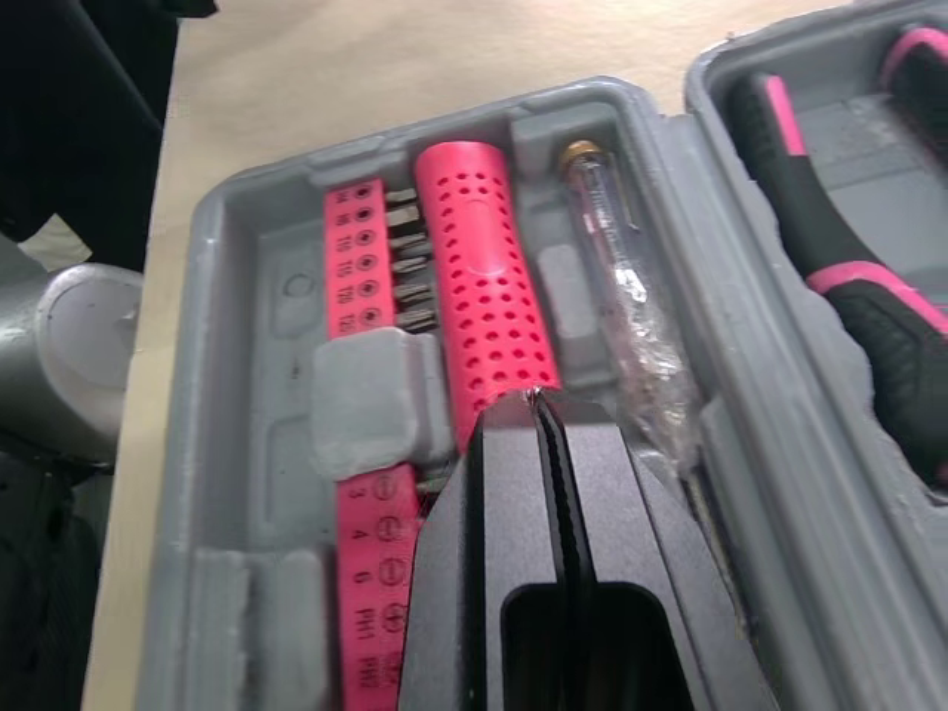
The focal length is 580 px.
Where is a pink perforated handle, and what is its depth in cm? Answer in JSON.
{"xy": [482, 282], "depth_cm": 12.9}
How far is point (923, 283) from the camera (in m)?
0.122
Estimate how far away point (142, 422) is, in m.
0.147
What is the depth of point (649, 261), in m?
0.130
